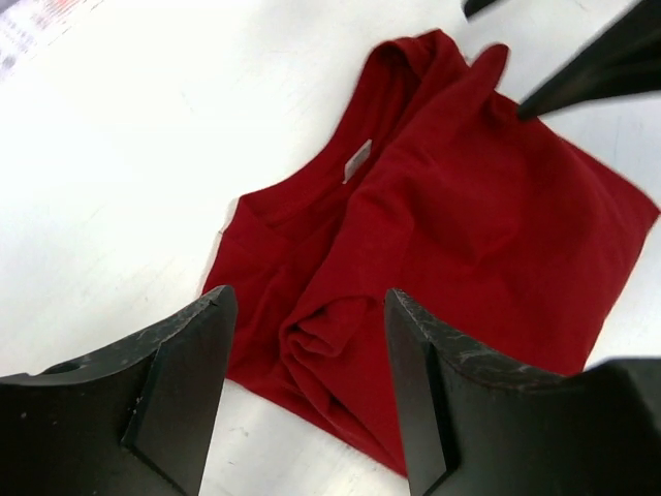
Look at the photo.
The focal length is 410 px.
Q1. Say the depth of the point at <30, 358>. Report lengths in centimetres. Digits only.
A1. 23.1

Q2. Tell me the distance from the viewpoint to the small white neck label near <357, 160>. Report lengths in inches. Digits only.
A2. 10.5

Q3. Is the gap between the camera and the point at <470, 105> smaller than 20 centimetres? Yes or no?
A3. no

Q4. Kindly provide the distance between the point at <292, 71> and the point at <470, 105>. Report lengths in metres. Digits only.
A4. 0.126

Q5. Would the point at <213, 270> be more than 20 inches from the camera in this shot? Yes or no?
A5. no

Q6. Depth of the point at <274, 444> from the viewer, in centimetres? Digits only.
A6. 24.3

